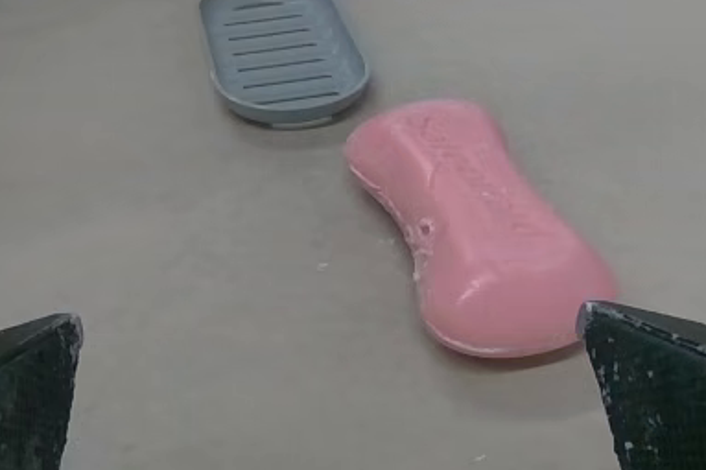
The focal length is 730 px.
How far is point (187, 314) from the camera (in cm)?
18.4
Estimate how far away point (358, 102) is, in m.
0.24
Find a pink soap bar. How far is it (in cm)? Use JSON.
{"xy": [504, 277], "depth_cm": 15.8}
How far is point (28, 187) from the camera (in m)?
0.22
